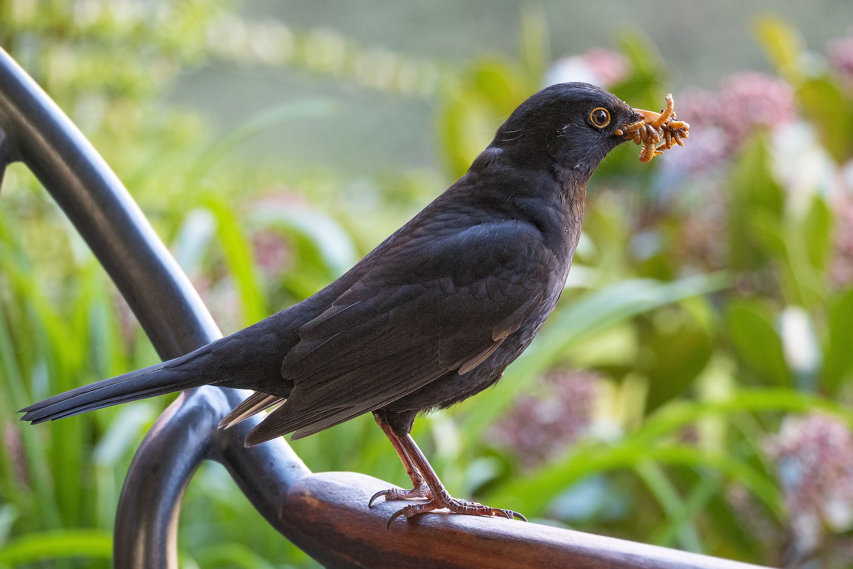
(1) Straight-line distance, the spot at [588, 135] to the bird @ [415, 297]?
1. 0.016 meters 2. 0.085 meters 3. 0.028 meters 4. 0.049 meters
Solution: 2.
(2) From the camera, how far is the spot at [588, 135]?
1. 0.949 meters 2. 0.432 meters 3. 2.085 meters
Solution: 2.
(3) What's the distance to the spot at [582, 136] from the camera position?
1. 0.256 meters 2. 0.729 meters 3. 1.230 meters 4. 0.432 meters
Solution: 4.
(4) What distance is the spot at [534, 189] from the camera at?
1. 0.123 meters 2. 0.065 meters 3. 0.439 meters 4. 0.232 meters
Solution: 3.
(5) Checking: how far is the bird @ [415, 297] from my camera right now?
1. 0.698 meters 2. 0.426 meters
Solution: 2.
